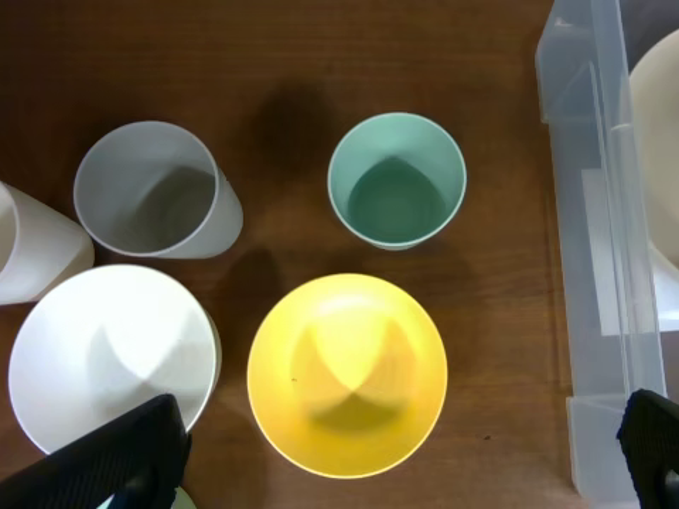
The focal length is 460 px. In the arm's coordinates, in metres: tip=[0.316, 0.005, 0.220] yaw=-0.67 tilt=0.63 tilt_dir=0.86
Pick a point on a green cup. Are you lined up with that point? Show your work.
Green cup: at (396, 167)
Going straight down, the gripper lands at: (395, 361)
Error right in the picture: about -0.001 m
Error up in the picture: about 0.135 m
Picture right, in the arm's axes = (cos(yaw), sin(yaw)) = (cos(-0.67), sin(-0.67)) = (0.784, -0.621)
Picture up, in the arm's axes = (-sin(yaw), cos(yaw)) = (0.621, 0.784)
Move = error right * picture right + error up * picture up = -0.001 * (0.784, -0.621) + 0.135 * (0.621, 0.784) = (0.083, 0.106) m
New position = tip + move = (0.316, 0.005) + (0.083, 0.106) = (0.399, 0.111) m
Distance to move = sqrt(0.083^2 + 0.106^2) = 0.135 m
Lined up (within 0.02 m)? 0.135 >= 0.02, so no
